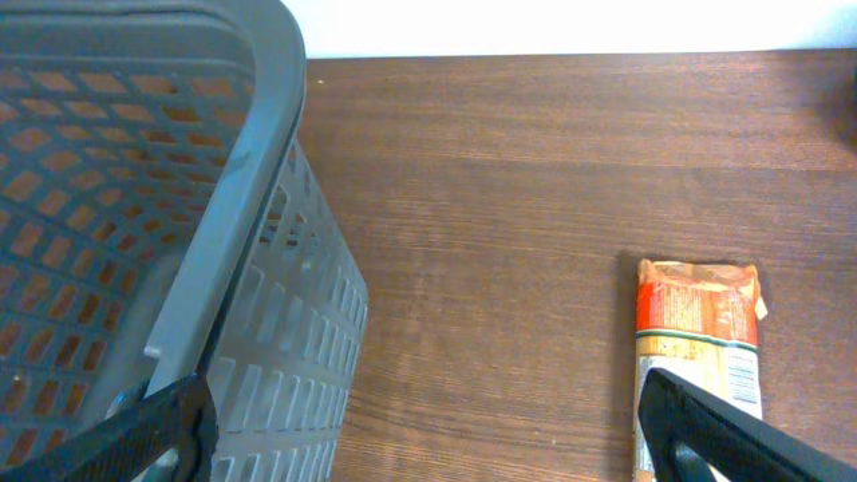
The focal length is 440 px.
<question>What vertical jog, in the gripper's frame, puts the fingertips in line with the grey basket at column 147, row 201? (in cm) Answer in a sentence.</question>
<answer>It's 6.6 centimetres down in the gripper's frame.</answer>
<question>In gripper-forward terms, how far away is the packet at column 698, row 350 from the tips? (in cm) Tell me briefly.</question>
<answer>Around 18.3 centimetres to go.</answer>
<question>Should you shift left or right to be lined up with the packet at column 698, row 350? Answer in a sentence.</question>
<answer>That's right.</answer>
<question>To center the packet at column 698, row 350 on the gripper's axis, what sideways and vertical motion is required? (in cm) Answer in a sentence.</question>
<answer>It's 20.0 centimetres right and 14.1 centimetres down in the gripper's frame.</answer>
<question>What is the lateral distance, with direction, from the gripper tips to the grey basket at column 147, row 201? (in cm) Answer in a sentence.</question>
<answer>It comes to 25.4 centimetres left.</answer>
